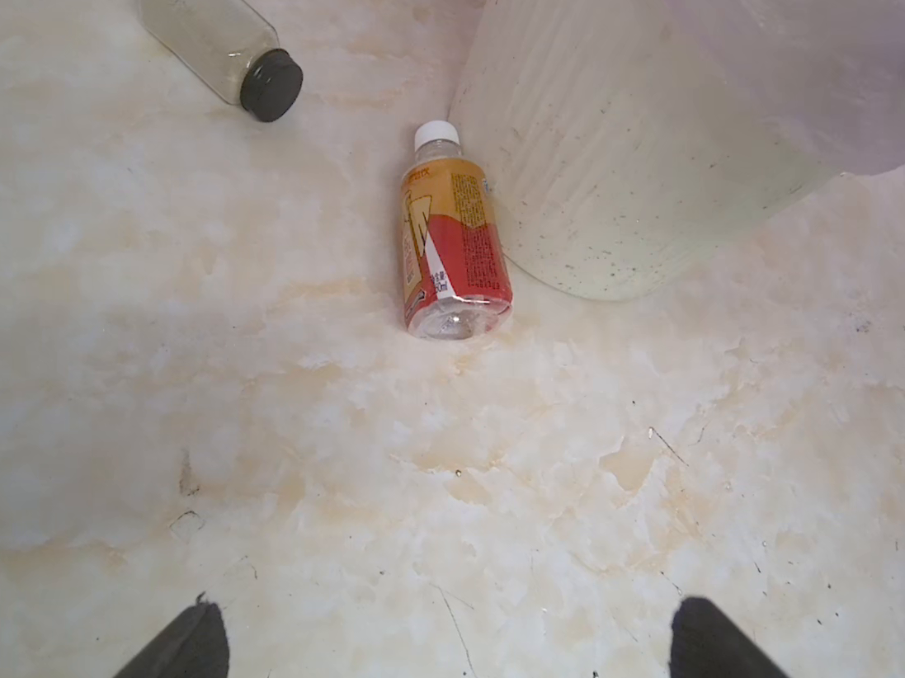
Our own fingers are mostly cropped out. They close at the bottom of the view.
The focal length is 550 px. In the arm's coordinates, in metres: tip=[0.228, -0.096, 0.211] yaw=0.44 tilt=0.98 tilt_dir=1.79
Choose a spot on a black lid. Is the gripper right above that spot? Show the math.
Black lid: pixel (272, 82)
Spot straight below the gripper: (316, 635)
Error right in the image ≈ -0.059 m
Error up in the image ≈ 0.284 m
Image right, in the arm's axes = (cos(yaw), sin(yaw)) = (cos(0.44), sin(0.44)) = (0.905, 0.426)
Image up, in the arm's axes = (-sin(yaw), cos(yaw)) = (-0.426, 0.905)
Move = error right × image right + error up × image up = -0.059 × (0.905, 0.426) + 0.284 × (-0.426, 0.905) = (-0.174, 0.232) m
New position = tip + move = (0.228, -0.096) + (-0.174, 0.232) = (0.054, 0.136) m
Length of the move = √((-0.174)² + 0.232²) = 0.290 m
Lined up (within 0.02 m)? 0.290 ≥ 0.02, so no
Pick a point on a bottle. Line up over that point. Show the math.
Bottle: pixel (195, 12)
Spot straight below the gripper: (316, 635)
Error right in the image ≈ -0.108 m
Error up in the image ≈ 0.316 m
Image right, in the arm's axes = (cos(yaw), sin(yaw)) = (cos(0.44), sin(0.44)) = (0.905, 0.426)
Image up, in the arm's axes = (-sin(yaw), cos(yaw)) = (-0.426, 0.905)
Move = error right × image right + error up × image up = -0.108 × (0.905, 0.426) + 0.316 × (-0.426, 0.905) = (-0.232, 0.240) m
New position = tip + move = (0.228, -0.096) + (-0.232, 0.240) = (-0.004, 0.144) m
Length of the move = √((-0.232)² + 0.240²) = 0.334 m
Lined up already (within 0.02 m)? 0.334 ≥ 0.02, so no
